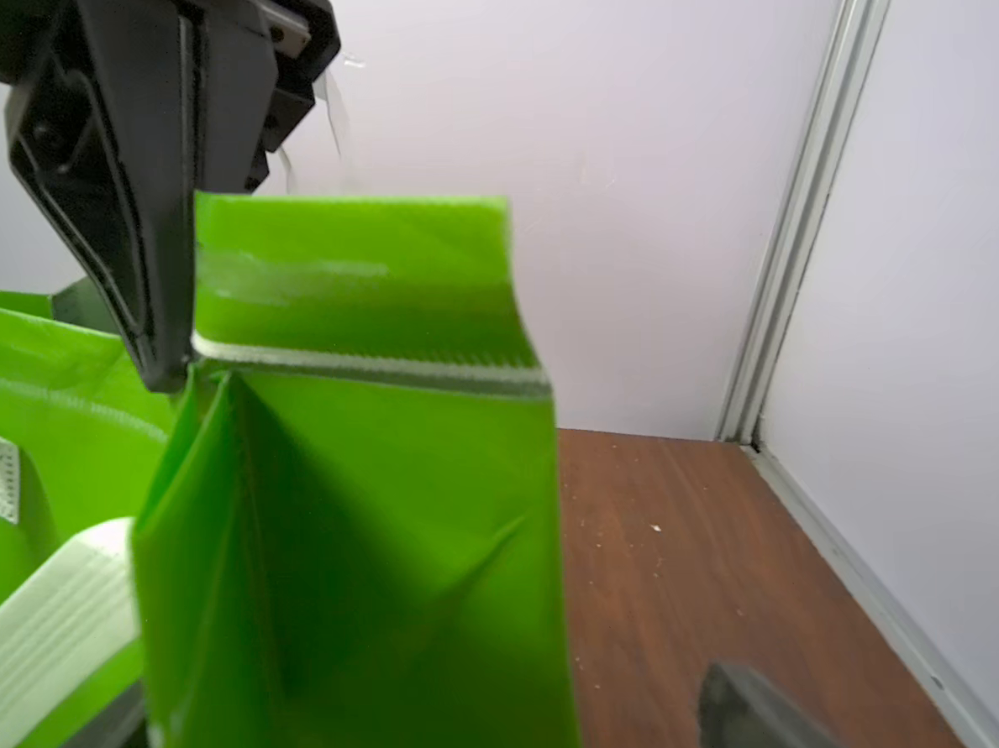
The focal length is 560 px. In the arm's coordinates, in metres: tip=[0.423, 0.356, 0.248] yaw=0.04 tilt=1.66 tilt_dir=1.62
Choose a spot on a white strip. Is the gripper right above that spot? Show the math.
White strip: pixel (228, 353)
Spot straight below the gripper: below the image
Gap right in the image ≈ -0.033 m
Gap up in the image ≈ 0.011 m
Image right, in the arm's axes = (cos(yaw), sin(yaw)) = (cos(0.04), sin(0.04)) = (0.999, 0.040)
Image up, in the arm's axes = (-sin(yaw), cos(yaw)) = (-0.040, 0.999)
Move = gap right × image right + gap up × image up = -0.033 × (0.999, 0.040) + 0.011 × (-0.040, 0.999) = (-0.033, 0.010) m
Goal = tip + move = (0.423, 0.356) + (-0.033, 0.010) = (0.390, 0.366) m
Length of the move = √((-0.033)² + 0.010²) = 0.034 m
Lined up (within 0.02 m)? 0.034 ≥ 0.02, so no
